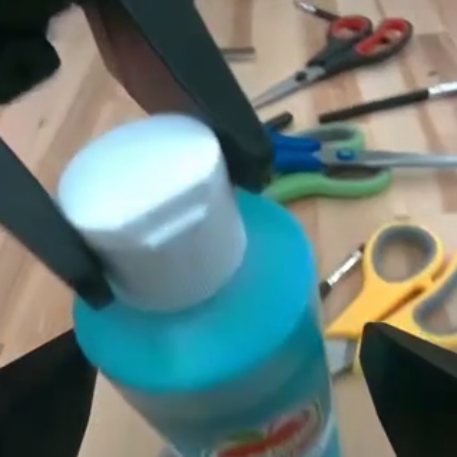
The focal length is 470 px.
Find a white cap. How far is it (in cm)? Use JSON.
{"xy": [145, 191], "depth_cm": 7.4}
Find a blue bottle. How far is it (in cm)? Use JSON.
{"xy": [202, 343], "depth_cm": 8.1}
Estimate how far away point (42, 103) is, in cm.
45.4
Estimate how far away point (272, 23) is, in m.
0.493
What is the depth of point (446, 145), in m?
0.313
